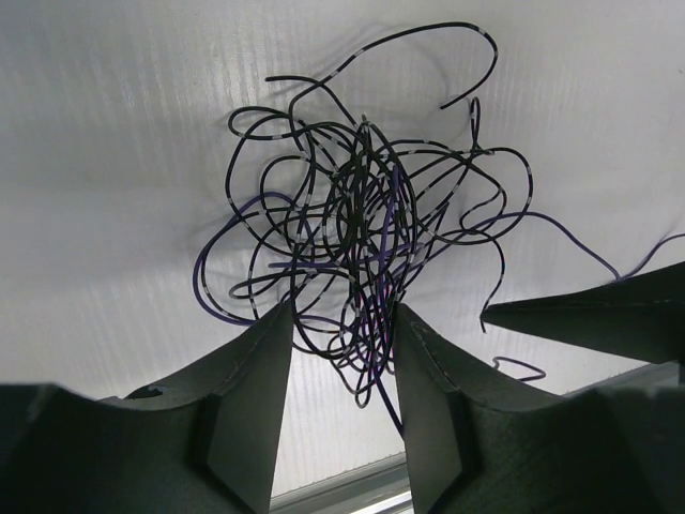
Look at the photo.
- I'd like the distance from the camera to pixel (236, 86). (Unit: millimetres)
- About 154 millimetres from the camera.
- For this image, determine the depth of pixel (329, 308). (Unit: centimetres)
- Maybe 20.9 centimetres.
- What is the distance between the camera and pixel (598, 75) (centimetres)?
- 20.6 centimetres.
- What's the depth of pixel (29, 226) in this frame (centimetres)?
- Depth: 15.1 centimetres.
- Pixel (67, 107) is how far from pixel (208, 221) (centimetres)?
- Roughly 6.0 centimetres in a straight line.
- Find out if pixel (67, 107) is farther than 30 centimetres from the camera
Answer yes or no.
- No.
